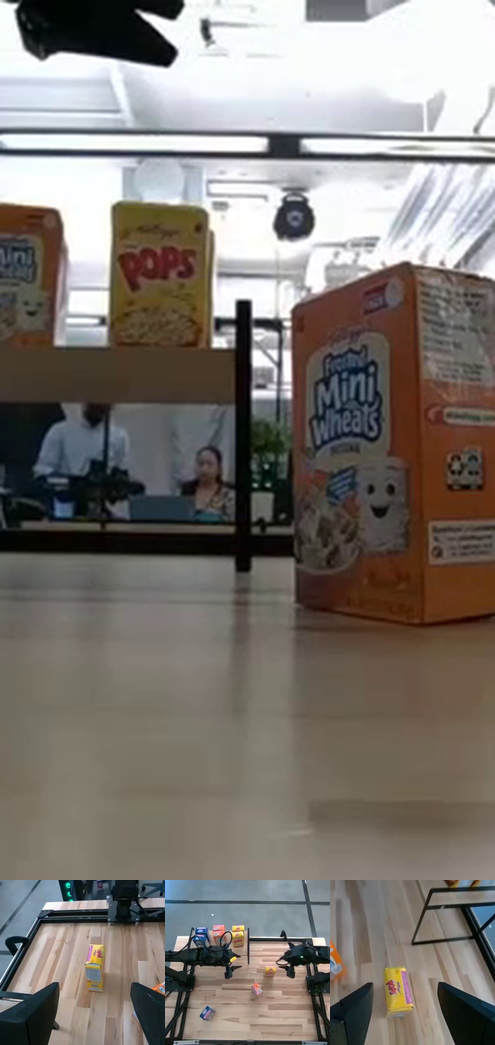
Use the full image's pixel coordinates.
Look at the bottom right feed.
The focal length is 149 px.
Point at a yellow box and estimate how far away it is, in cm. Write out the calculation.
Pixel: (397, 992)
Edges: (385, 992), (409, 990)
Apparent size = √((409 - 385)² + (992 - 990)²) = 24 px
True size ≈ 3.9 cm
Depth = focal length · true size / apparent size = 149 · 3.9 / 24 = 24.2 cm
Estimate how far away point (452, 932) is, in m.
0.462
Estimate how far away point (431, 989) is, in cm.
37.7
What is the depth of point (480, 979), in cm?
40.4
